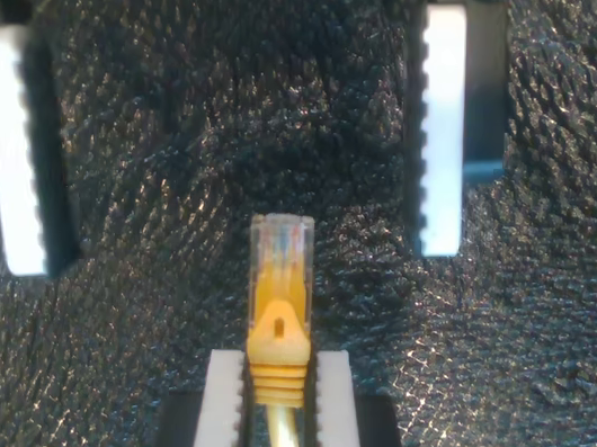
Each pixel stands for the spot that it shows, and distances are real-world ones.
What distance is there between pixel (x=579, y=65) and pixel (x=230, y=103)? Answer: 19.6 cm
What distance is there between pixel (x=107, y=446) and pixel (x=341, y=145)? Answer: 21.5 cm
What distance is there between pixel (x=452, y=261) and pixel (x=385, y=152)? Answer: 7.1 cm
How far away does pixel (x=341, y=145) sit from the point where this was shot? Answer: 39.2 cm
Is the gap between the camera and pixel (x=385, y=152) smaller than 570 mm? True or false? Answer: true
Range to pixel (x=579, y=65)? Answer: 38.4 cm
